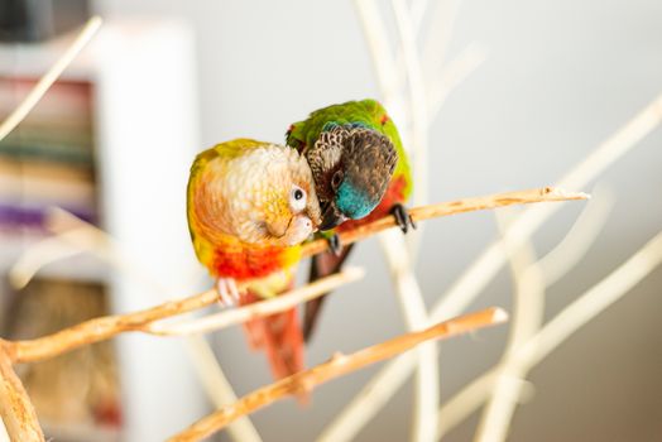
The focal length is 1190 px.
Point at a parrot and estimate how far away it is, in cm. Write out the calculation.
Location: (351, 178)
Edges: (306, 340), (361, 100)
Apparent size = √((361 - 306)² + (340 - 100)²) = 246 px
Actual size ≈ 18.0 cm
Depth = focal length · actual size / apparent size = 1190 · 18.0 / 246 = 87.1 cm
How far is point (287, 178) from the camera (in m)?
0.792
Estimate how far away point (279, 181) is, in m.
0.791
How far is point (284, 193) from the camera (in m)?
0.789
